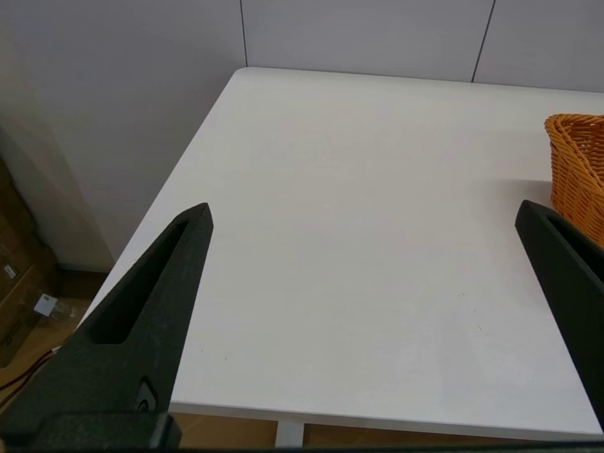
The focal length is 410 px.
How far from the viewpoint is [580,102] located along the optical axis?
66.3 cm

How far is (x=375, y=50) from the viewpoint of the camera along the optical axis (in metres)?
0.684

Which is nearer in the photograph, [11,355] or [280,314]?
[280,314]

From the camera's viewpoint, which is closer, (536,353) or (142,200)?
(536,353)

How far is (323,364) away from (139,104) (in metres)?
0.669

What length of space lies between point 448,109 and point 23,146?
2.799 feet

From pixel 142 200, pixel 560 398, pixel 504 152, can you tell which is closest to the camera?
pixel 560 398

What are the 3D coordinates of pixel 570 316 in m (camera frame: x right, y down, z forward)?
(0.062, 0.021, 0.087)

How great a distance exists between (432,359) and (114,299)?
0.279 meters

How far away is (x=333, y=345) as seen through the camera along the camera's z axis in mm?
318

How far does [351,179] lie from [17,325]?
972mm

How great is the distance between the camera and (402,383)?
11.57 inches

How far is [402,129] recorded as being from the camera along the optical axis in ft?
1.883

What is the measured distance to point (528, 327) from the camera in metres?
0.329

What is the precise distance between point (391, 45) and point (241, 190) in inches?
15.97

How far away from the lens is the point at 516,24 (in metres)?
0.635

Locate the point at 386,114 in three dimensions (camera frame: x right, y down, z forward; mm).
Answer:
(129, -171, 609)

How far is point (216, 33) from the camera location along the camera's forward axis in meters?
0.692

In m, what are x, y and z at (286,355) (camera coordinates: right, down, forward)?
(-0.011, 0.099, 0.313)

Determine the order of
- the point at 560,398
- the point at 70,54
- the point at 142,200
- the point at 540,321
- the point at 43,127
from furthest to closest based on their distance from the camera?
the point at 142,200 > the point at 43,127 > the point at 70,54 > the point at 540,321 > the point at 560,398

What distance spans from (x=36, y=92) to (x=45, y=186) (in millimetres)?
245

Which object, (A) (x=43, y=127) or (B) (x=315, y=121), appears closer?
(B) (x=315, y=121)

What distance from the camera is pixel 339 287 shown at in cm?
36.2
